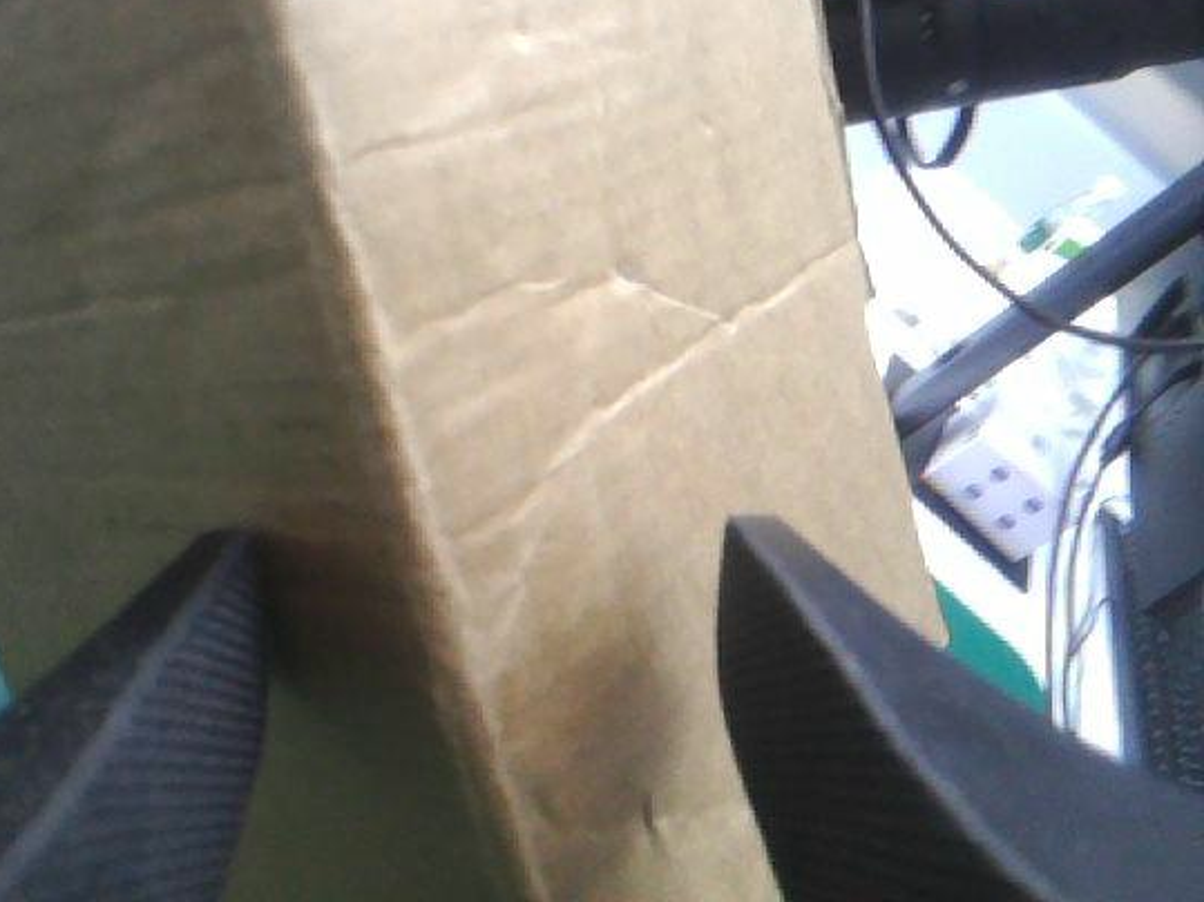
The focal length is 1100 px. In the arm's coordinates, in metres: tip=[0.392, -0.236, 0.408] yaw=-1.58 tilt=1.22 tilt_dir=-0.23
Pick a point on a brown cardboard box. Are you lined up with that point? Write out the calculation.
Brown cardboard box: pixel (362, 193)
Where the gripper would land if it went straight down: (495, 600)
Gap right in the picture ≈ -0.032 m
Gap up in the picture ≈ 0.014 m
Picture right, in the arm's axes = (cos(yaw), sin(yaw)) = (cos(-1.58), sin(-1.58)) = (-0.009, -1.000)
Picture up, in the arm's axes = (-sin(yaw), cos(yaw)) = (1.000, -0.009)
Move = gap right * picture right + gap up * picture up = -0.032 * (-0.009, -1.000) + 0.014 * (1.000, -0.009) = (0.014, 0.032) m
Goal = tip + move = (0.392, -0.236) + (0.014, 0.032) = (0.406, -0.204) m
Length of the move = sqrt(0.014^2 + 0.032^2) = 0.035 m
Lined up (within 0.02 m)? 0.035 >= 0.02, so no
